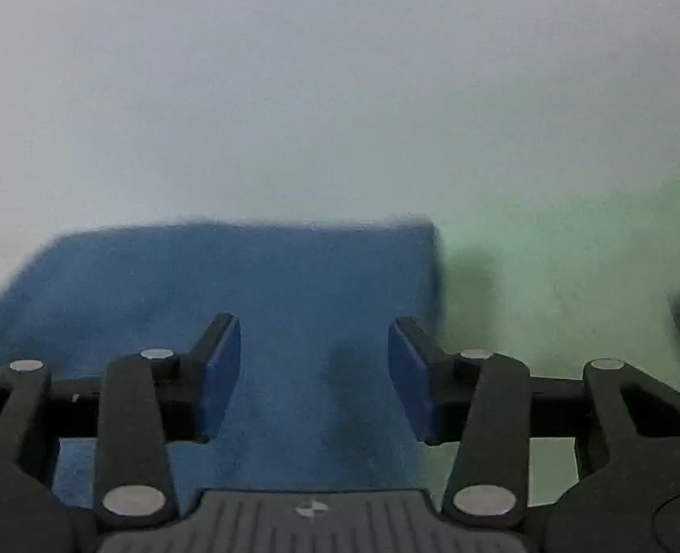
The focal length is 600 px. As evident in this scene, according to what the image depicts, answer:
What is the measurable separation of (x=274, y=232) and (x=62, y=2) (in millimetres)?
214

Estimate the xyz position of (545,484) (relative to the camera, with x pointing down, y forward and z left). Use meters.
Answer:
(0.076, 0.197, -0.073)

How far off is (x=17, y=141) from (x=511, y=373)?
423 mm

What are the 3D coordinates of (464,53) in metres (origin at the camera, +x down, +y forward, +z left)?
(-0.119, 0.302, -0.068)

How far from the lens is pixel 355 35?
1.005 feet

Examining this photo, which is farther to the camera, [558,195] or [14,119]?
[14,119]

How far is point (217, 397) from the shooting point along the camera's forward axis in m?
0.108

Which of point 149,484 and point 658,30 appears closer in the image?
point 149,484

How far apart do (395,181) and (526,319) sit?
0.131 m

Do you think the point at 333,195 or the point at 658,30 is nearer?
the point at 658,30

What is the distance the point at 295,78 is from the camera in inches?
12.99

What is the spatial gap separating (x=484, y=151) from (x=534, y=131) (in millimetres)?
32

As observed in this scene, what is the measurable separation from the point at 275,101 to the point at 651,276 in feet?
0.762

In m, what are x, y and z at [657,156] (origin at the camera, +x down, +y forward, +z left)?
(-0.065, 0.317, -0.191)

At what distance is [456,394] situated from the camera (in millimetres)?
100

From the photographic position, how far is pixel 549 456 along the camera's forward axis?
0.204m

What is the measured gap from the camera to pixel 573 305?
0.894ft

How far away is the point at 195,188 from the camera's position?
39.6 cm

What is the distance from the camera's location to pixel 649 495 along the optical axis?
5.9 centimetres

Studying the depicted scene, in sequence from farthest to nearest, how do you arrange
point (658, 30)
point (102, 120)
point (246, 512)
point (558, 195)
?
point (102, 120) → point (558, 195) → point (658, 30) → point (246, 512)

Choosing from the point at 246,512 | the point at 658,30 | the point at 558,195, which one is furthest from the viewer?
the point at 558,195

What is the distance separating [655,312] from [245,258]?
19.0cm

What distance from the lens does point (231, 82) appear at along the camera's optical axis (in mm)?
338
